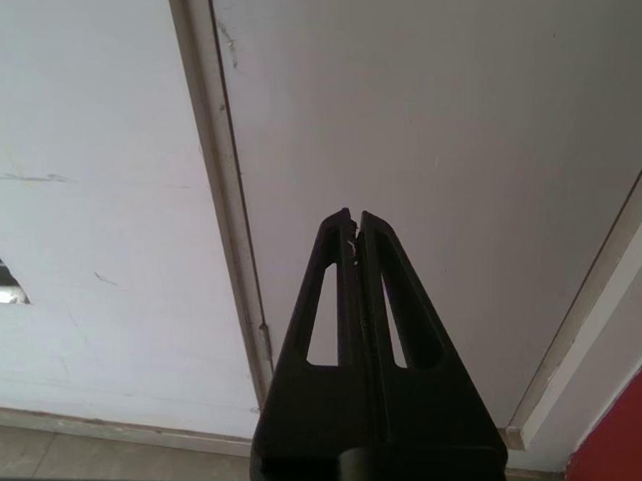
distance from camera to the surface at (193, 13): 0.497 m
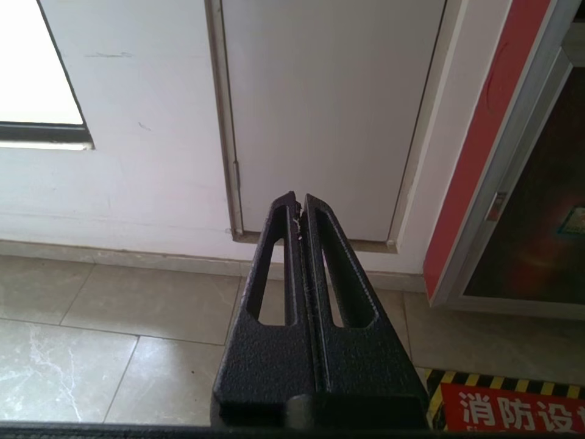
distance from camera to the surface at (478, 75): 0.956 m
